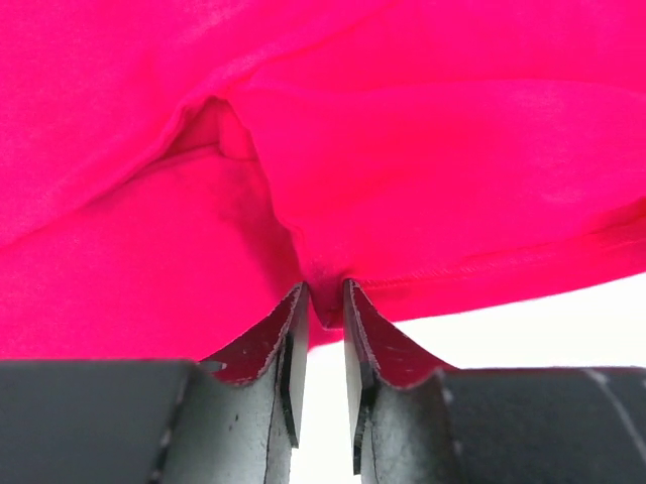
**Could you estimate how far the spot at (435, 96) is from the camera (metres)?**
approx. 0.153 m

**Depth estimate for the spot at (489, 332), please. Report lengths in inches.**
approx. 7.3 in

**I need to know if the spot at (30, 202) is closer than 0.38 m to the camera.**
yes

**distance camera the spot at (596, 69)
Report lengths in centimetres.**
approx. 17.6 cm

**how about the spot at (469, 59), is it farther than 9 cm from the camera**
yes

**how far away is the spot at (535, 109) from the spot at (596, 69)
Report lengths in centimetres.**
approx. 4.8 cm

